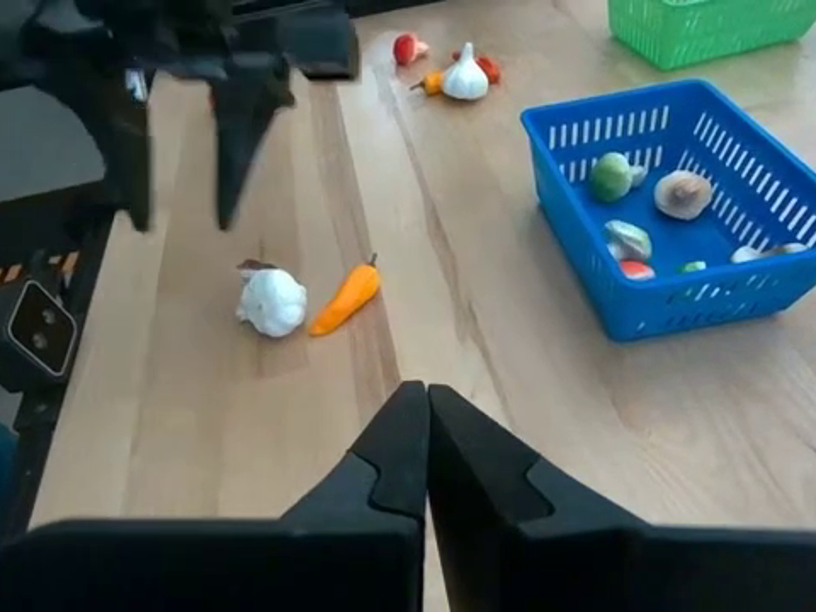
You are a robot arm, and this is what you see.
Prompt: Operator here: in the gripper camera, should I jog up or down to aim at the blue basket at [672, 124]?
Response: up

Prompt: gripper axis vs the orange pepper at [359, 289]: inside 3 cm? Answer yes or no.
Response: no

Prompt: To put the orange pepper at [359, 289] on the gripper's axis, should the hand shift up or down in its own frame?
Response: down

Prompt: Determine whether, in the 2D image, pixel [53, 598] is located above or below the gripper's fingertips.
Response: below

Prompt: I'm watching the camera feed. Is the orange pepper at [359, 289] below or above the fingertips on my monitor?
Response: above

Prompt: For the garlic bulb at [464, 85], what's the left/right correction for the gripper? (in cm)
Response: 5.7 cm to the right

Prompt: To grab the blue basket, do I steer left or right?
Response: right

